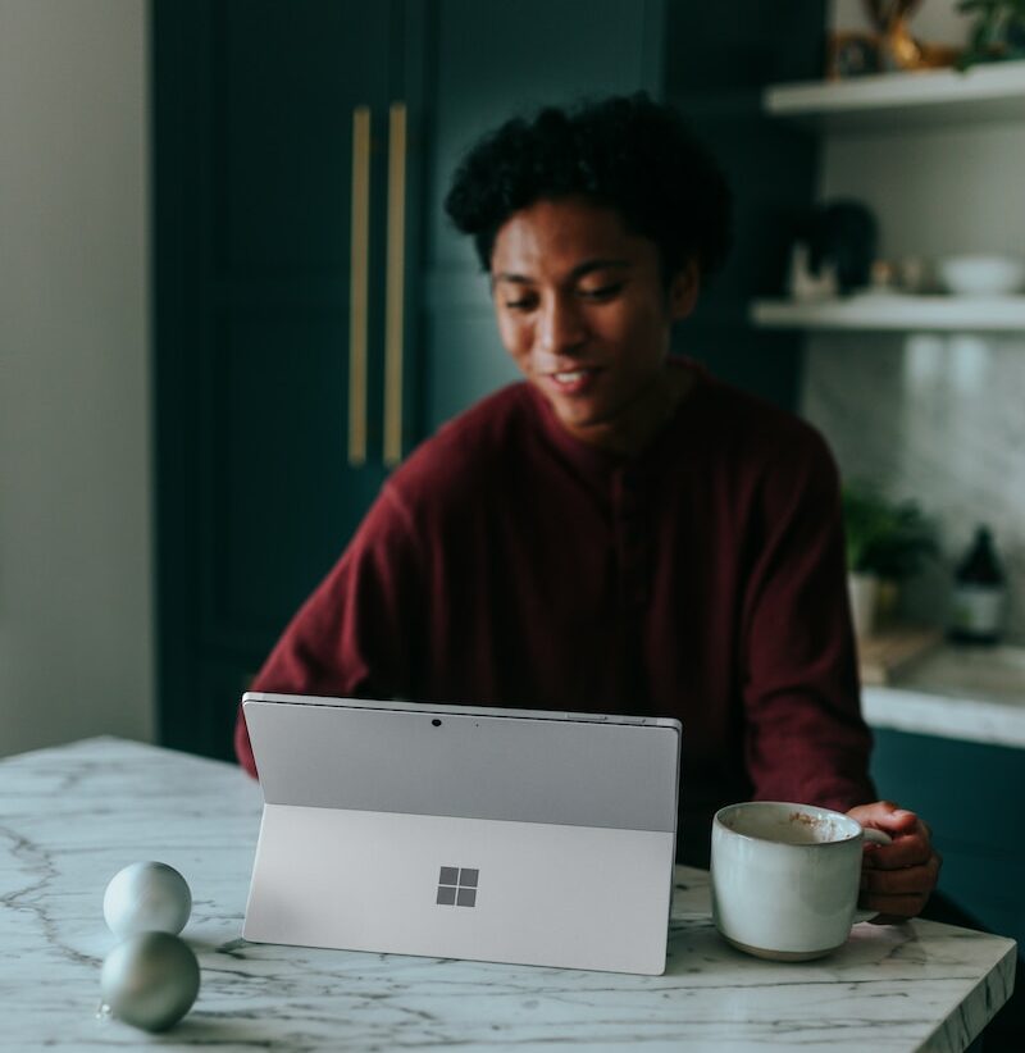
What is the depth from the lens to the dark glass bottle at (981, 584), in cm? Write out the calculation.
Edge pixels: (983, 524), (974, 643)
Real span across the line of sight ~ 22.2 cm
Apparent span = sqrt((983 - 974)**2 + (643 - 524)**2) = 119 px
Focal length ~ 1290 px
Distance = focal length * real span / apparent span = 1290 * 22.2 / 119 = 240.7 cm
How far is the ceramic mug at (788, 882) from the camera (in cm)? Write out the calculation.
Edge pixels: (710, 840), (887, 840)
Real span across the line of sight ~ 12.6 cm
Apparent span = 887 - 710 = 177 px
Distance = focal length * real span / apparent span = 1290 * 12.6 / 177 = 91.8 cm
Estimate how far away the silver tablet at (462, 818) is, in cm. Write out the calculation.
Edge pixels: (262, 818), (677, 845)
Real span across the line of sight ~ 30.8 cm
Apparent span = sqrt((677 - 262)**2 + (845 - 818)**2) = 416 px
Distance = focal length * real span / apparent span = 1290 * 30.8 / 416 = 95.5 cm
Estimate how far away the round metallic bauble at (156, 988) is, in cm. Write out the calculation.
Edge pixels: (151, 931), (151, 1033)
Real span across the line of sight ~ 6.4 cm
Apparent span = 1033 - 931 = 102 px
Distance = focal length * real span / apparent span = 1290 * 6.4 / 102 = 80.9 cm
